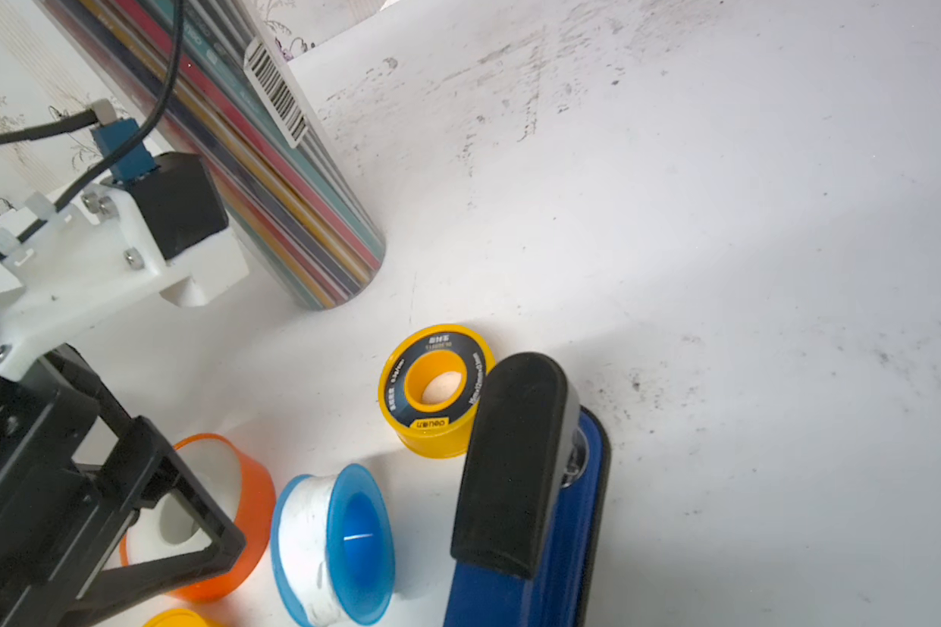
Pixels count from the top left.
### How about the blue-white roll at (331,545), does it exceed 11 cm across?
No

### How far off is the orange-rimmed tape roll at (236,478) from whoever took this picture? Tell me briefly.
Approximately 23.3 cm.

